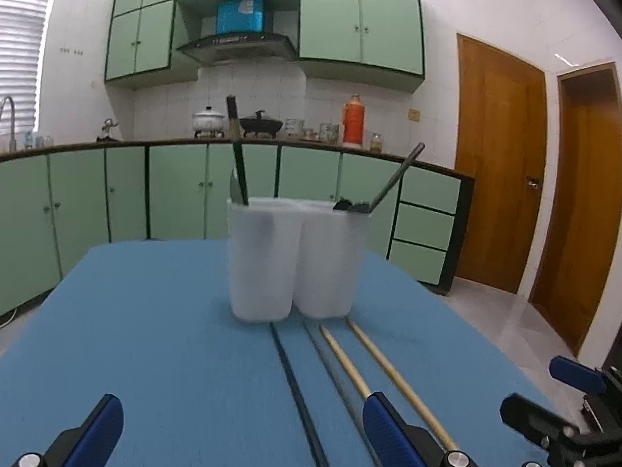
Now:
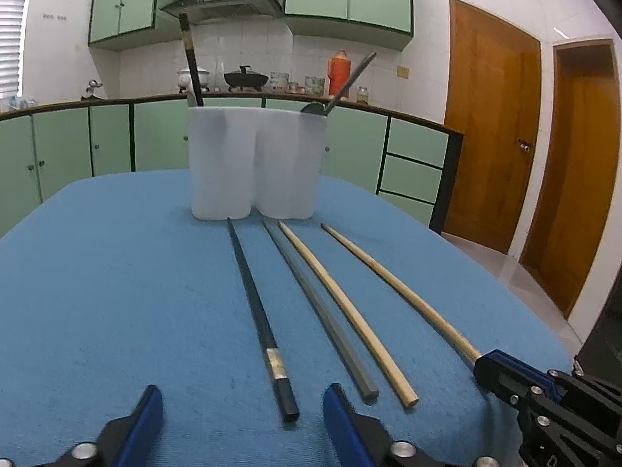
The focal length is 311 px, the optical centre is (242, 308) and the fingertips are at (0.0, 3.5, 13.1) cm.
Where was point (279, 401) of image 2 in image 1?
out of view
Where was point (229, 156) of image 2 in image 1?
[273, 259]
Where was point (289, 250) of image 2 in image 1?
[335, 367]
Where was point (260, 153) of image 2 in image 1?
[303, 253]
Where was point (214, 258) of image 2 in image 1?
[265, 380]
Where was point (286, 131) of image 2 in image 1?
[331, 232]
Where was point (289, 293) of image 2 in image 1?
[340, 423]
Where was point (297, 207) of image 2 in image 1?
[337, 307]
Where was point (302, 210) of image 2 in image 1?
[340, 307]
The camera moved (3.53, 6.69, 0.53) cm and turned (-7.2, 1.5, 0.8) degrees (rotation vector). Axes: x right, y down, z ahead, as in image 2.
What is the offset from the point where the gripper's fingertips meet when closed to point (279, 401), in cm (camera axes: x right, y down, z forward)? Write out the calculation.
Match in image 1: out of view, so can't triangulate
Depth ≈ 13.5 cm
Right of the camera ≈ 1.6 cm
Down from the camera ≈ 4.2 cm
Offset = (right, down, depth) − fingertips = (1.6, 4.2, 13.5) − (0.0, 3.5, 13.1) = (1.6, 0.7, 0.4) cm
Would closing now pinch that exact spot? yes
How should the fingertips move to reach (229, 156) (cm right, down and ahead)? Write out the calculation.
Match in image 1: (273, 259)
Lens distortion: too large to triangulate
Depth ≈ 28.3 cm
Right of the camera ≈ -1.3 cm
Down from the camera ≈ -15.1 cm
Offset = (right, down, depth) − fingertips = (-1.3, -15.1, 28.3) − (0.0, 3.5, 13.1) = (-1.3, -18.6, 15.2) cm
Would closing now pinch that exact spot? no
